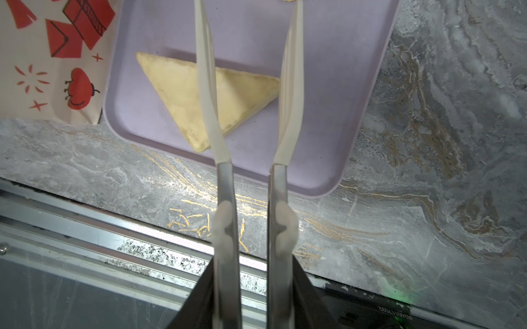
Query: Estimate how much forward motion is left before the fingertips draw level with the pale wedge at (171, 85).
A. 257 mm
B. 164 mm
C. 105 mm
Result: C
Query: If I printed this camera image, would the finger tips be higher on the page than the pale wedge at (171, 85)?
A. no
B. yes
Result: A
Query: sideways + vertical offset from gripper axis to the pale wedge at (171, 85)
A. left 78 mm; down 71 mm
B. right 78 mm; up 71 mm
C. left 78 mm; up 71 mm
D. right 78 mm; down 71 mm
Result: C
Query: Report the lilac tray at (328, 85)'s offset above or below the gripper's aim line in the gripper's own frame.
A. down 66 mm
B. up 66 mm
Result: B
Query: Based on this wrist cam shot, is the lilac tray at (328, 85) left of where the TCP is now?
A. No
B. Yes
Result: A
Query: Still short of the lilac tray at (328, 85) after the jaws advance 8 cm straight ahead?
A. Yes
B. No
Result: A
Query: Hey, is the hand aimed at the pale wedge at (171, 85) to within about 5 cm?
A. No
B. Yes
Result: A
